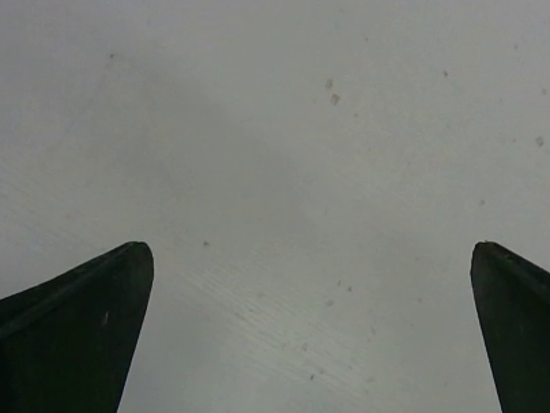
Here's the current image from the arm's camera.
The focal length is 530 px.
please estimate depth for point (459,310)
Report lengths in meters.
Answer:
0.354 m
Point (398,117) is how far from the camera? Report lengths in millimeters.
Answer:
369 mm
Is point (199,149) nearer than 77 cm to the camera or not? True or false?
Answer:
True
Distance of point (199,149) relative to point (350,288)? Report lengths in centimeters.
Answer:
12.6 cm
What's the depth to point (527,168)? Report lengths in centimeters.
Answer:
39.5 cm
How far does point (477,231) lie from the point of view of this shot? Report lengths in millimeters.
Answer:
371 mm
